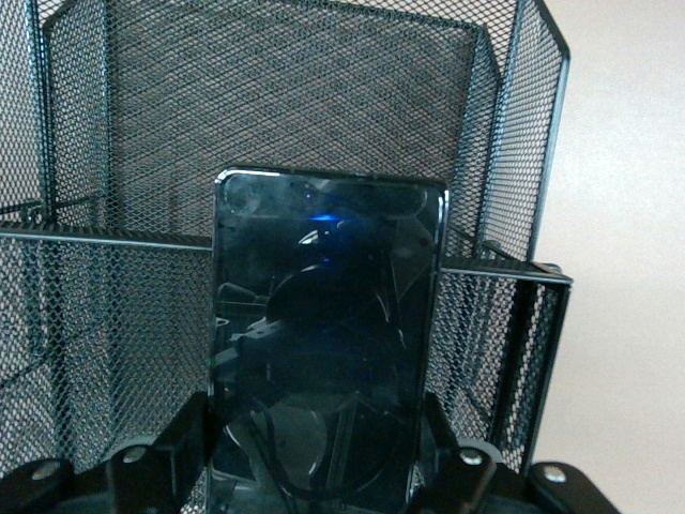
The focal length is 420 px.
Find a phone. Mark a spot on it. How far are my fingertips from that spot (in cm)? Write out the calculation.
Where the fingertips would meet: pixel (317, 409), depth: about 16.4 cm
Phone: pixel (326, 257), depth: about 13.3 cm
Ahead = object depth - fingertip depth = 13.3 - 16.4 = -3.1 cm
Right of the fingertips: about 0.5 cm
Down from the fingertips: about -6.0 cm
Total distance = sqrt(ahead^2 + right^2 + down^2) = sqrt((-3.1)^2 + 0.5^2 + (-6.0)^2) = 6.8 cm
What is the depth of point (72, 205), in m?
0.244
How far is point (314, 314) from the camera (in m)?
0.136
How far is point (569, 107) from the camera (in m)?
0.287
